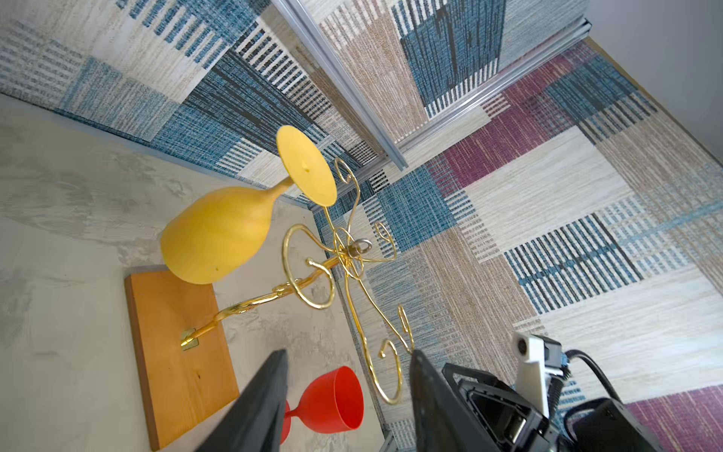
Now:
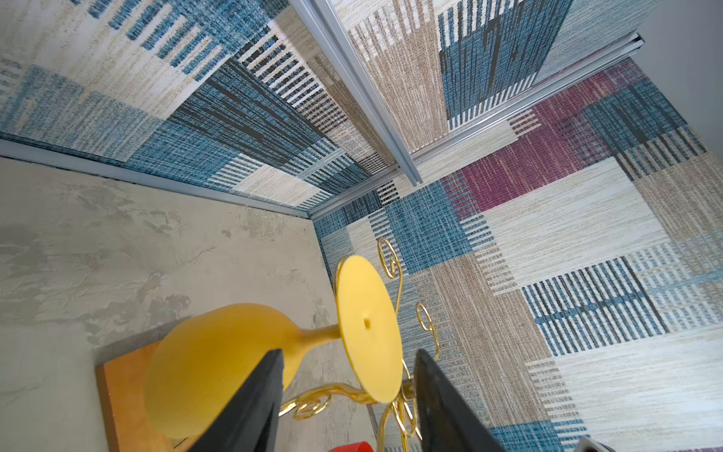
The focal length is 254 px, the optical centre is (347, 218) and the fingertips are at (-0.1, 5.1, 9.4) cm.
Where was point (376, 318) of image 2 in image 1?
[313, 169]
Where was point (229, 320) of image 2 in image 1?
[219, 192]
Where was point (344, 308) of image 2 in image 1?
[288, 159]
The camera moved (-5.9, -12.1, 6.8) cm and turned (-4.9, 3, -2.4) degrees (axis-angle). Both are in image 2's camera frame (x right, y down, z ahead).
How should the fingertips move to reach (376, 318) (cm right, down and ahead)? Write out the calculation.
In image 1: (313, 169)
Lens distortion: small
Corrected for the turn = (313, 169) rotated by (4.9, -3, 2.4) degrees = (301, 144)
Disparity in y = 144 - 318 = -174 px
Pixels from centre = 144 - 218 = -74 px
Depth = (focal length * move down - pixels from centre * move ahead) / disparity = (254 * (-12.1) - (-74) * 6.8) / (-174) = (-3073.4 - (-503.2)) / (-174) = -2570.2 / (-174) = 14.8 cm
Right of the camera ≈ 1.7 cm
Down from the camera ≈ 5.5 cm
From the fingertips = (right, down, depth) - fingertips = (1.7, 5.5, 14.8) - (-0.1, 5.1, 9.4) = (1.8, 0.4, 5.4) cm
Between the fingers? no
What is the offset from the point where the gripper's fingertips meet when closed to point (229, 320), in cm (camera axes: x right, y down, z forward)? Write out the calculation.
In image 1: (219, 192)
Lens distortion: small
Corrected for the turn = (219, 192) rotated by (4.9, -3, 2.4) degrees = (202, 163)
Disparity in y = 163 - 320 = -157 px
Pixels from centre = 163 - 218 = -55 px
Depth = (focal length * move down - pixels from centre * move ahead) / disparity = (254 * (-12.1) - (-55) * 6.8) / (-157) = (-3073.4 - (-374)) / (-157) = -2699.4 / (-157) = 17.2 cm
Right of the camera ≈ -7.9 cm
Down from the camera ≈ 6.5 cm
From the fingertips = (right, down, depth) - fingertips = (-7.9, 6.5, 17.2) - (-0.1, 5.1, 9.4) = (-7.8, 1.4, 7.8) cm
Between the fingers? no
